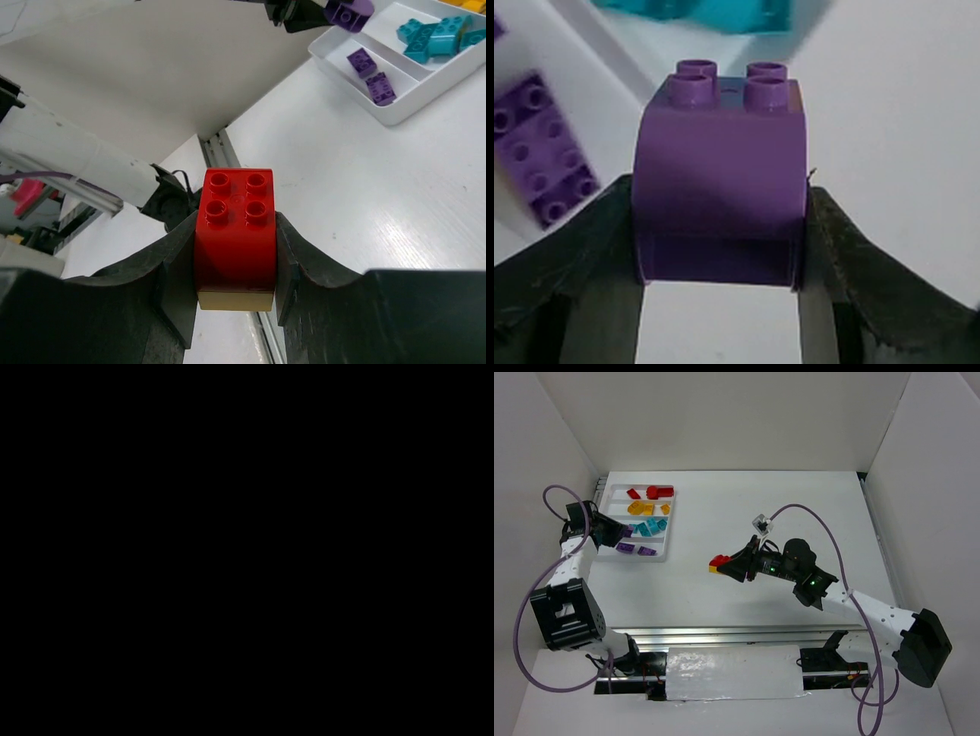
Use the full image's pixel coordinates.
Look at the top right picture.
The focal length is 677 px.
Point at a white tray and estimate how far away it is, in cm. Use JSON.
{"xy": [649, 69], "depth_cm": 30.6}
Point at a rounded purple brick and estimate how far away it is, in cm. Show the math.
Position in the image: (718, 174)
Edges: (634, 169), (807, 176)
Span in the image = √((807 − 634)² + (176 − 169)²) = 173 px
Actual span ≈ 3.2 cm
Distance from the camera = focal length × actual span / span in the image = 677 × 3.2 / 173 = 12.5 cm
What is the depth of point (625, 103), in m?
0.314
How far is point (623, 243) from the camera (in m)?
0.115
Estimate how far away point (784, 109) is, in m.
0.135
